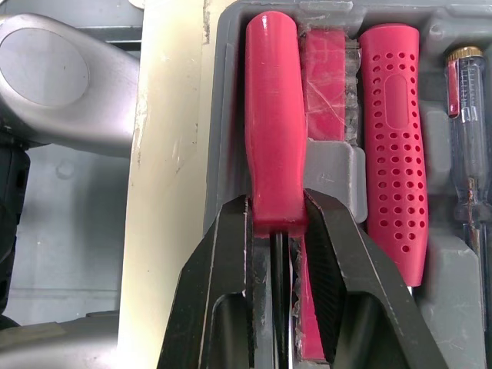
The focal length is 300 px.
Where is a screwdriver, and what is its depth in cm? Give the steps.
Location: (275, 130)
Endpoints: (253, 190), (303, 190)
Apparent span = 303 - 253 = 50 px
Physical span ≈ 1.5 cm
Distance = focal length × physical span / apparent span = 300 × 1.5 / 50 = 9.0 cm
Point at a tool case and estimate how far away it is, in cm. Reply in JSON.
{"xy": [448, 24], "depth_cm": 11.3}
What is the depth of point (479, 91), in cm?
11.5
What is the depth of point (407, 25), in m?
0.116
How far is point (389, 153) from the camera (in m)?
0.113
